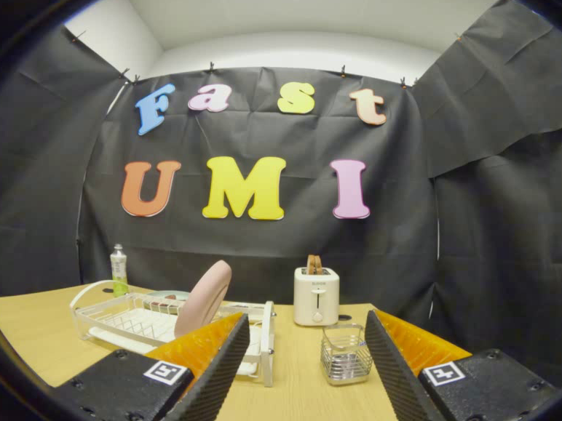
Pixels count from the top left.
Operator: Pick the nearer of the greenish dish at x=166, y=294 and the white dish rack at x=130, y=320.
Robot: white dish rack
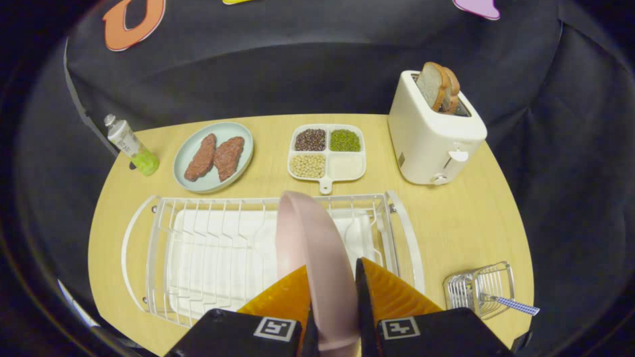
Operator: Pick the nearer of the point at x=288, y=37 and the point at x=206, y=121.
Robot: point at x=288, y=37
